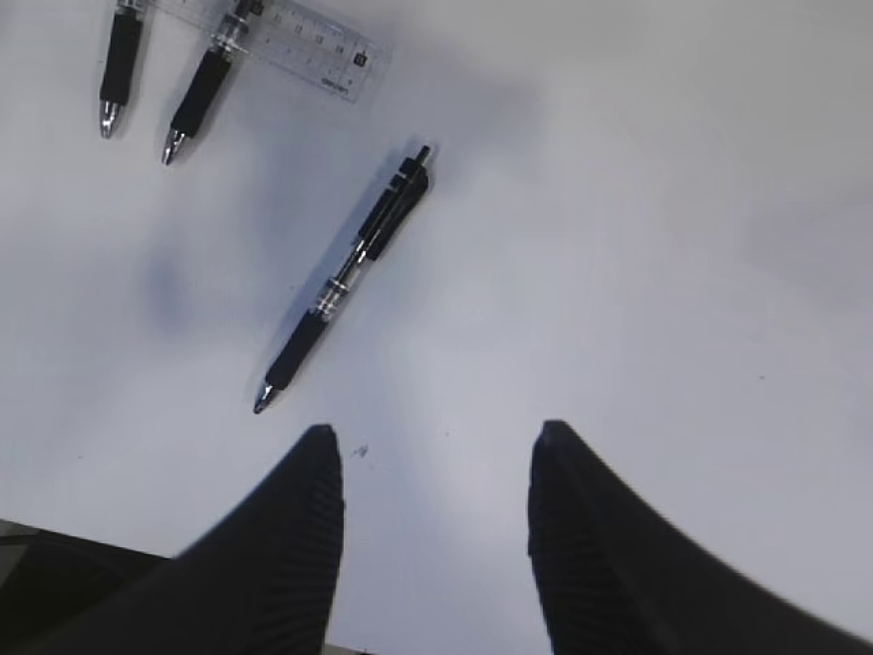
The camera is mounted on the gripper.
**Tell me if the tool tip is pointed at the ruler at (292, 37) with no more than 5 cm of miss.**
no

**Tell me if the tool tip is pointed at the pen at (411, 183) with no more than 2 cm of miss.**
yes

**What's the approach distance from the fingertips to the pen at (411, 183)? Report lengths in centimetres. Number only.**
20.0

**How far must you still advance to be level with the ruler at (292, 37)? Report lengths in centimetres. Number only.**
22.6

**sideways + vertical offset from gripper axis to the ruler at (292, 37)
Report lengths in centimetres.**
5.8 to the left, 5.6 up

